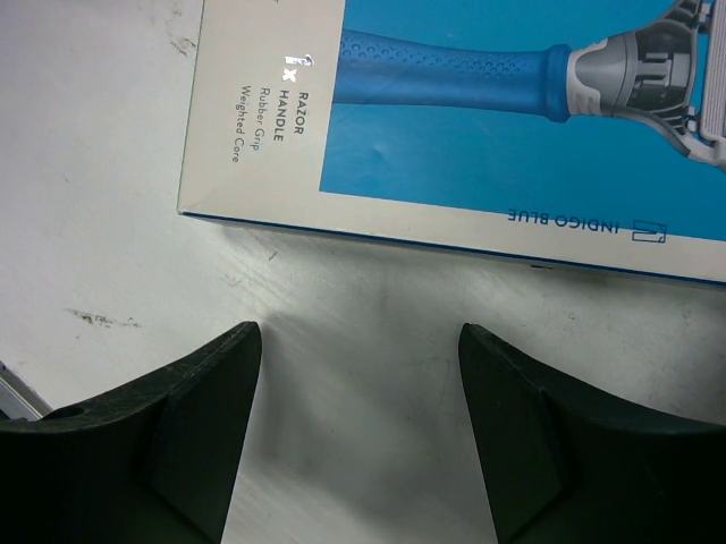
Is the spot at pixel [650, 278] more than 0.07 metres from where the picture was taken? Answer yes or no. Yes.
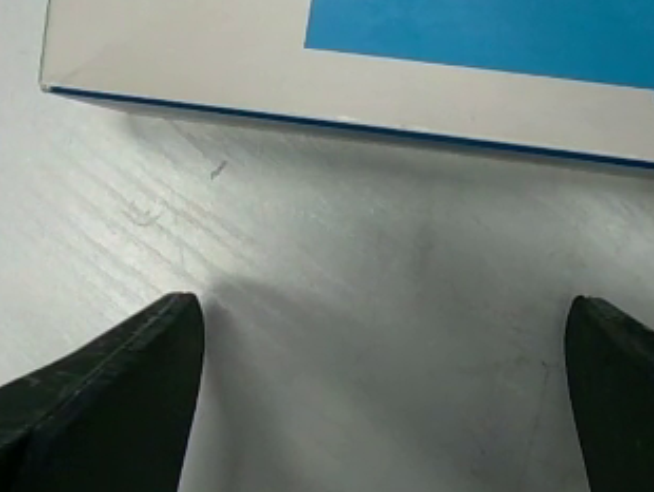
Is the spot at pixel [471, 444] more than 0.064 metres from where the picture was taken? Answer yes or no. Yes.
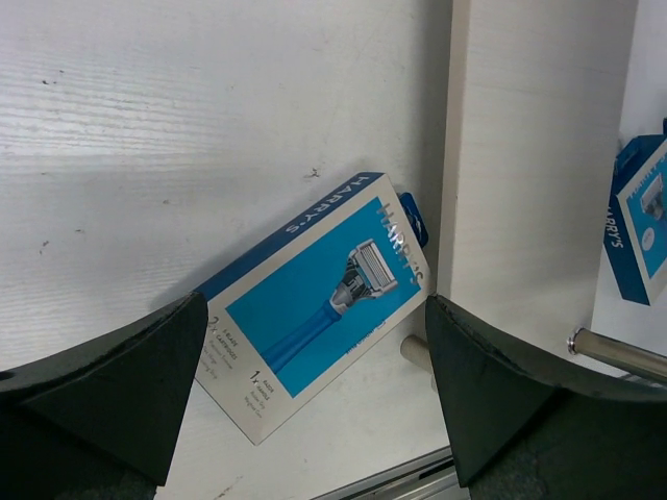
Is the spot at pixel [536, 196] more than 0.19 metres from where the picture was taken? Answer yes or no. Yes.
